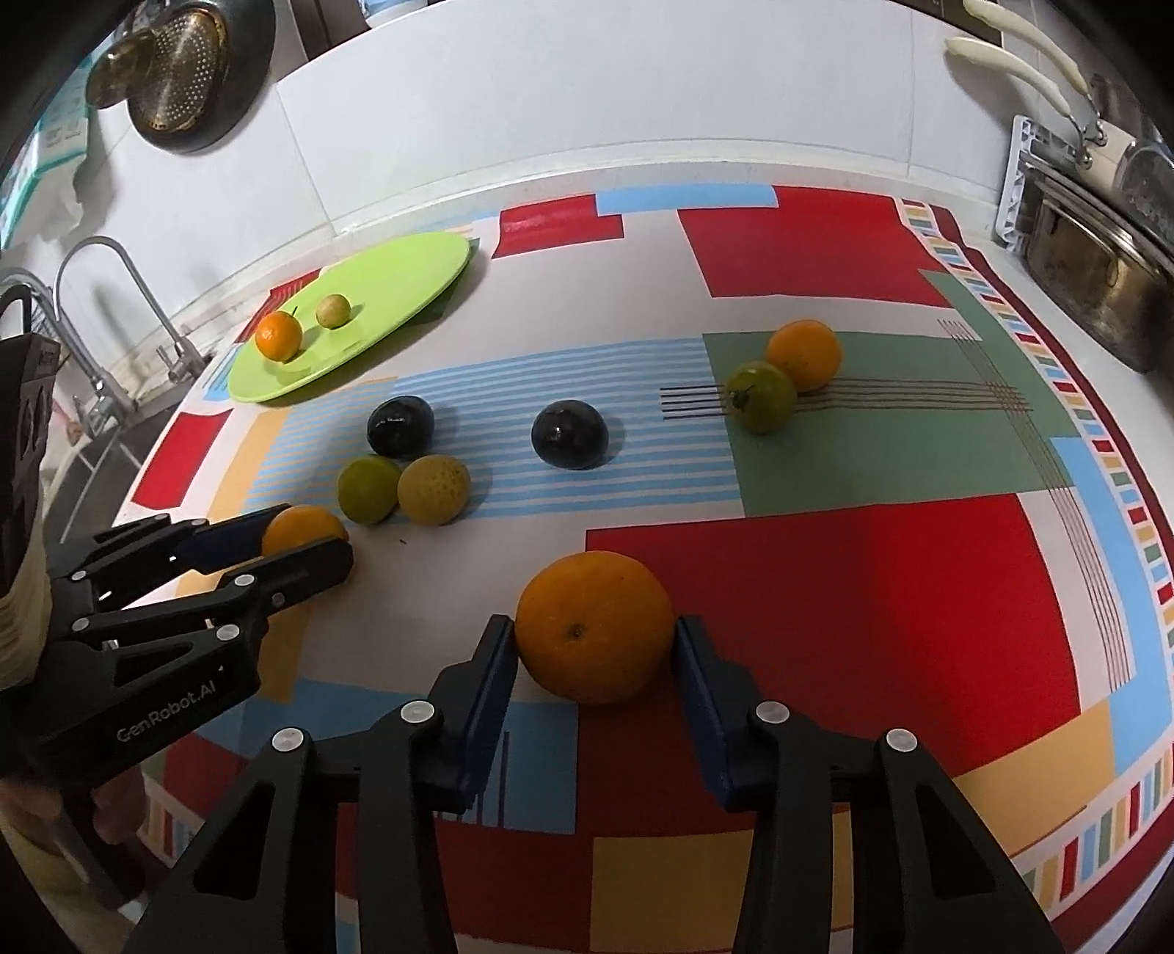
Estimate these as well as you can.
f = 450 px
The span of the larger orange from edge to edge is 39 mm.
Comparing the green fruit with the larger orange, the nearer to the camera is the larger orange.
